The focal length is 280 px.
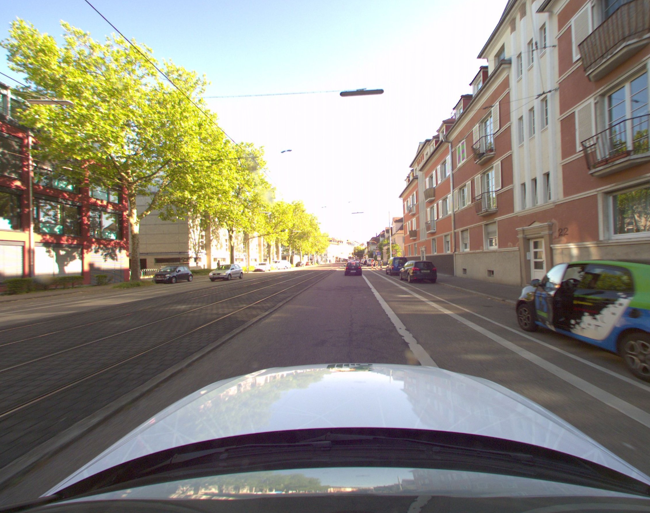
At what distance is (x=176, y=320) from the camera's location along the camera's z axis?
7154 mm

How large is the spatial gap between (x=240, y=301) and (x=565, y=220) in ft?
40.7

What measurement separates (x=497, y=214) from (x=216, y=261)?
3942 centimetres

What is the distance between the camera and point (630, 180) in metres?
7.37

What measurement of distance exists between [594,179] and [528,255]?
440 cm

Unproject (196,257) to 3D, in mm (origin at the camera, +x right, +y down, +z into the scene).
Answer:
(-16768, 68, 38310)

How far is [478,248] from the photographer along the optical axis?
17214 millimetres

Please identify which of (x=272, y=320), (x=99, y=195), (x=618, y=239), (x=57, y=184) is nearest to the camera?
(x=272, y=320)

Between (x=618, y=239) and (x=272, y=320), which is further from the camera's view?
(x=618, y=239)

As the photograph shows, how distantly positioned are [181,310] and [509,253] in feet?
48.1

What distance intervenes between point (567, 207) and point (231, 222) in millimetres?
33897

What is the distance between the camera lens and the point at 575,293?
14.2 ft

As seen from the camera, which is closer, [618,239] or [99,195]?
[618,239]

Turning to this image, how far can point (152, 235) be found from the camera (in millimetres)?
37120

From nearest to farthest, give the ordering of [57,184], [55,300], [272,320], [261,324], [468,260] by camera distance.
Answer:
[261,324] < [272,320] < [55,300] < [468,260] < [57,184]

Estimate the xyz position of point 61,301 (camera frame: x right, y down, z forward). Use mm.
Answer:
(-12404, 2109, 14297)

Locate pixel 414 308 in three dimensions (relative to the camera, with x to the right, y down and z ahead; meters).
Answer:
(2.81, 1.60, 8.54)

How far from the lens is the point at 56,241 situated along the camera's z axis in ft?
69.0

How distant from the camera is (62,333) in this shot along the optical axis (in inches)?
247

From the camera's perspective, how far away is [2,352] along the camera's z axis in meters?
5.09

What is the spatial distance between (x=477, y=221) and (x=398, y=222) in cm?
4803

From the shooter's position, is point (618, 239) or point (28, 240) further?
point (28, 240)

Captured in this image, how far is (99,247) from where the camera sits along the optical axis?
80.0 feet
